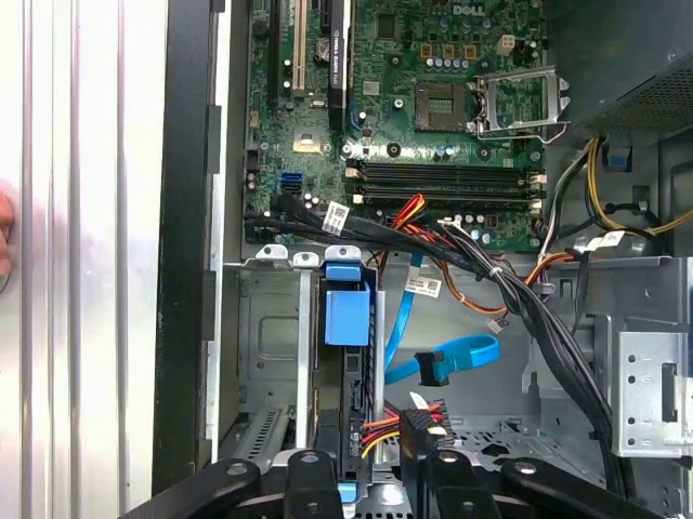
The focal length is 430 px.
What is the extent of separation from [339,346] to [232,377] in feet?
0.471

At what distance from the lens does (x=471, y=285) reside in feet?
1.197

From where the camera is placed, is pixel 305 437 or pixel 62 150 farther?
pixel 62 150

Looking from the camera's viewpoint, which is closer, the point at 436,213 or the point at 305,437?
the point at 305,437

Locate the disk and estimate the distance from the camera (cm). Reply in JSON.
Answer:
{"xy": [348, 317], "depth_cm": 20.8}

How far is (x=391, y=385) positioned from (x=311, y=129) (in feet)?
0.735

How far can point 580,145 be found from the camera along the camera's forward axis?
1.186ft

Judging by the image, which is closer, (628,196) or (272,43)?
(272,43)

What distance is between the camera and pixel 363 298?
209 millimetres

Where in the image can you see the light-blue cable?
[472, 351]

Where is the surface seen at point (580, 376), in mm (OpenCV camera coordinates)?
(136, 64, 244)

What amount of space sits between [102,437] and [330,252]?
292 millimetres

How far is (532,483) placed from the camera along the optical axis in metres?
0.102

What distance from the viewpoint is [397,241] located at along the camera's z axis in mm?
282

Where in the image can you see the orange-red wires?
(377, 429)

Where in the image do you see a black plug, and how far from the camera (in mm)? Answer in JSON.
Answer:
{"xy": [428, 370], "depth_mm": 186}

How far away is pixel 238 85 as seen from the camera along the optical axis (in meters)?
0.323

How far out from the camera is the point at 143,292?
14.30 inches

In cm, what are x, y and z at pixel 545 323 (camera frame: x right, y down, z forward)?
(12.3, 3.6, 26.0)

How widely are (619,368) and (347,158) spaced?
23.9 centimetres

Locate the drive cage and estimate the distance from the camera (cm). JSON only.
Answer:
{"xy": [266, 362], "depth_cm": 35.8}

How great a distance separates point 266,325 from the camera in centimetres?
35.9
